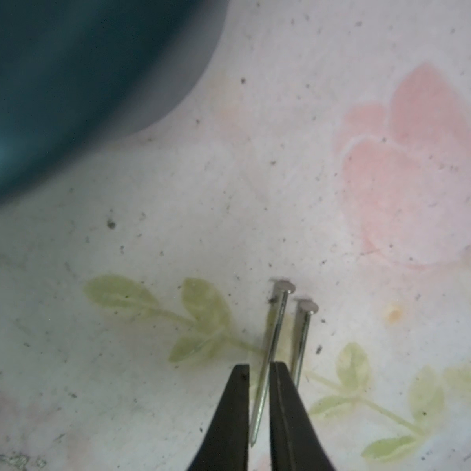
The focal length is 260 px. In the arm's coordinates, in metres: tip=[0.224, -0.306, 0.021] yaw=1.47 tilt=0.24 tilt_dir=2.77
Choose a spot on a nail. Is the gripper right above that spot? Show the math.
Nail: pixel (283, 287)
Spot straight below the gripper: (259, 359)
Error right in the picture ≈ 0.009 m
Error up in the picture ≈ 0.031 m
Picture right, in the arm's axes = (cos(yaw), sin(yaw)) = (cos(1.47), sin(1.47)) = (0.101, 0.995)
Picture up, in the arm's axes = (-sin(yaw), cos(yaw)) = (-0.995, 0.101)
Move = error right * picture right + error up * picture up = 0.009 * (0.101, 0.995) + 0.031 * (-0.995, 0.101) = (-0.030, 0.012) m
Goal = tip + move = (0.224, -0.306) + (-0.030, 0.012) = (0.194, -0.294) m
Length of the move = sqrt((-0.030)^2 + 0.012^2) = 0.032 m
Lined up (within 0.02 m)? 0.032 >= 0.02, so no
